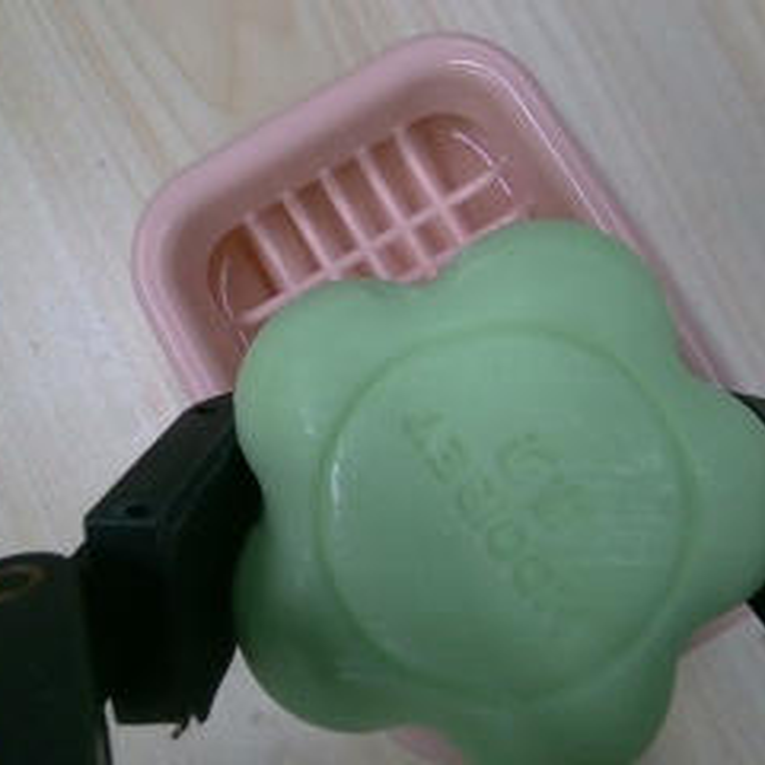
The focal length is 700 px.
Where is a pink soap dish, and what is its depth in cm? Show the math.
Location: (425, 154)
Edge pixels: (136, 266), (576, 145)
Size in pixels = sqrt((576 - 136)^2 + (266 - 145)^2) = 456 px
Physical size: about 8.4 cm
Distance from the camera = focal length * physical size / size in pixels = 700 * 8.4 / 456 = 12.9 cm
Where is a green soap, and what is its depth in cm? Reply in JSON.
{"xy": [524, 486], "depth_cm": 6.9}
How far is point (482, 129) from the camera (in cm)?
13.3
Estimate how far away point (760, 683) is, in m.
0.150
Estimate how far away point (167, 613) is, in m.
0.066
